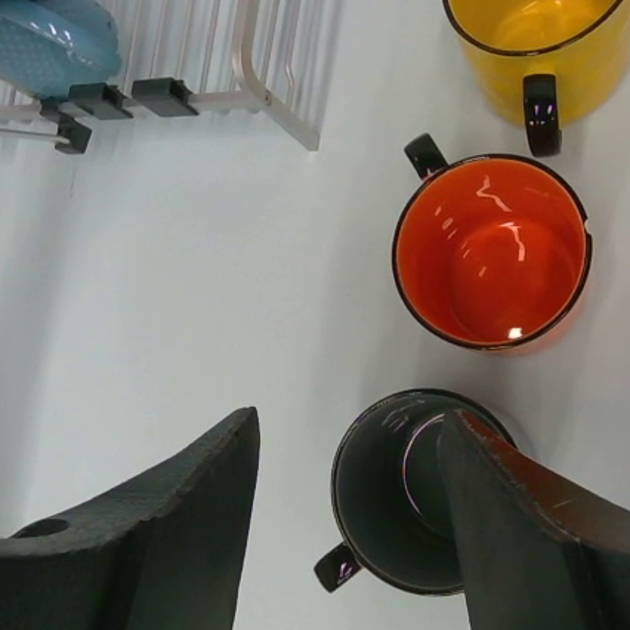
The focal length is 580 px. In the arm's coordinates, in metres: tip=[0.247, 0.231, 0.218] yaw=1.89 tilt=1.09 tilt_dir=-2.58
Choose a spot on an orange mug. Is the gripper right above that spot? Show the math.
Orange mug: pixel (493, 247)
Spot straight below the gripper: (497, 432)
Offset right in the picture ≈ 0.005 m
Offset up in the picture ≈ 0.102 m
Picture right, in the arm's axes = (cos(yaw), sin(yaw)) = (cos(1.89), sin(1.89)) = (-0.314, 0.949)
Picture up, in the arm's axes = (-sin(yaw), cos(yaw)) = (-0.949, -0.314)
Move = offset right × picture right + offset up × picture up = 0.005 × (-0.314, 0.949) + 0.102 × (-0.949, -0.314) = (-0.098, -0.027) m
Target = tip + move = (0.247, 0.231) + (-0.098, -0.027) = (0.149, 0.204) m
Length of the move = √((-0.098)² + (-0.027)²) = 0.102 m
Lined up (within 0.02 m)? 0.102 ≥ 0.02, so no
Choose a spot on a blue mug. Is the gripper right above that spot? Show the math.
Blue mug: pixel (49, 45)
Spot straight below the gripper: (497, 432)
Offset right in the picture ≈ -0.275 m
Offset up in the picture ≈ 0.266 m
Picture right, in the arm's axes = (cos(yaw), sin(yaw)) = (cos(1.89), sin(1.89)) = (-0.314, 0.949)
Picture up, in the arm's axes = (-sin(yaw), cos(yaw)) = (-0.949, -0.314)
Move = offset right × picture right + offset up × picture up = -0.275 × (-0.314, 0.949) + 0.266 × (-0.949, -0.314) = (-0.166, -0.344) m
Target = tip + move = (0.247, 0.231) + (-0.166, -0.344) = (0.081, -0.113) m
Length of the move = √((-0.166)² + (-0.344)²) = 0.382 m
Lined up (within 0.02 m)? 0.382 ≥ 0.02, so no
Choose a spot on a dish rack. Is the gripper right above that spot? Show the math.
Dish rack: pixel (197, 55)
Spot straight below the gripper: (497, 432)
Offset right in the picture ≈ -0.210 m
Offset up in the picture ≈ 0.288 m
Picture right, in the arm's axes = (cos(yaw), sin(yaw)) = (cos(1.89), sin(1.89)) = (-0.314, 0.949)
Picture up, in the arm's axes = (-sin(yaw), cos(yaw)) = (-0.949, -0.314)
Move = offset right × picture right + offset up × picture up = -0.210 × (-0.314, 0.949) + 0.288 × (-0.949, -0.314) = (-0.207, -0.290) m
Target = tip + move = (0.247, 0.231) + (-0.207, -0.290) = (0.040, -0.059) m
Length of the move = √((-0.207)² + (-0.290)²) = 0.356 m
Lined up (within 0.02 m)? 0.356 ≥ 0.02, so no
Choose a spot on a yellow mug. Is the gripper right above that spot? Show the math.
Yellow mug: pixel (581, 67)
Spot straight below the gripper: (497, 432)
Offset right in the picture ≈ 0.059 m
Offset up in the picture ≈ 0.165 m
Picture right, in the arm's axes = (cos(yaw), sin(yaw)) = (cos(1.89), sin(1.89)) = (-0.314, 0.949)
Picture up, in the arm's axes = (-sin(yaw), cos(yaw)) = (-0.949, -0.314)
Move = offset right × picture right + offset up × picture up = 0.059 × (-0.314, 0.949) + 0.165 × (-0.949, -0.314) = (-0.175, 0.004) m
Target = tip + move = (0.247, 0.231) + (-0.175, 0.004) = (0.072, 0.235) m
Length of the move = √((-0.175)² + 0.004²) = 0.175 m
Lined up (within 0.02 m)? 0.175 ≥ 0.02, so no
